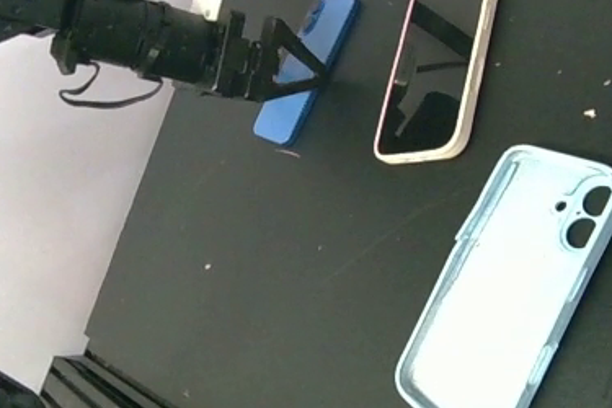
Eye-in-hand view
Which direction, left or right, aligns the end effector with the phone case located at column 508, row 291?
right
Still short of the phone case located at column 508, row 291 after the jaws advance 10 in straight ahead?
no
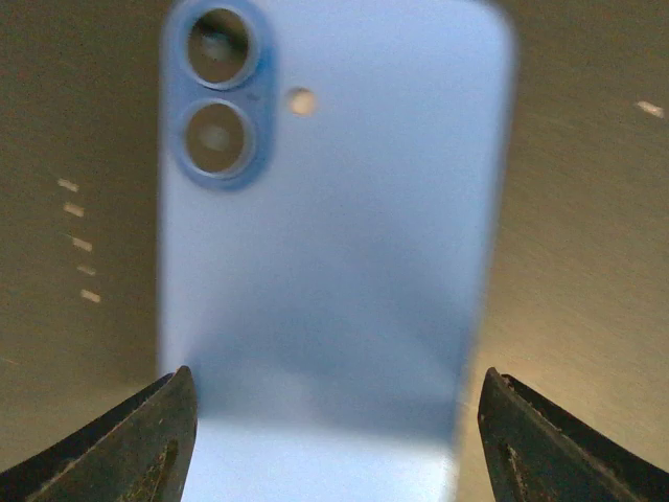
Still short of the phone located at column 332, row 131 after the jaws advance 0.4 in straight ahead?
yes
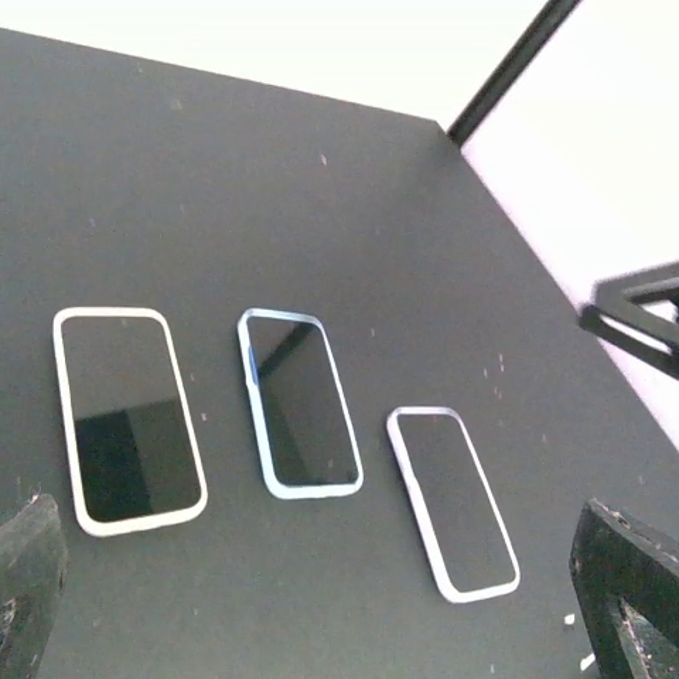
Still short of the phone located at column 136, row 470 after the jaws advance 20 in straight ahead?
no
